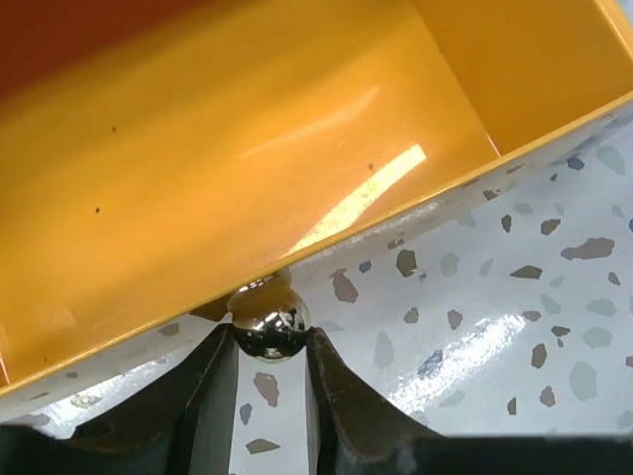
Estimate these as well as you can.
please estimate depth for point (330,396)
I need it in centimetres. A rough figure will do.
9 cm.
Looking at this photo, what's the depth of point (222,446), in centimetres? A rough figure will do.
11 cm.
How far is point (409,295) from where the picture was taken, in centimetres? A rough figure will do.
27 cm.
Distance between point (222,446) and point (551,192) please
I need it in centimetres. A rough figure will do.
25 cm.
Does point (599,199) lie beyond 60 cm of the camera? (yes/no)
No.
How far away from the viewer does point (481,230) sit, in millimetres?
280 mm.
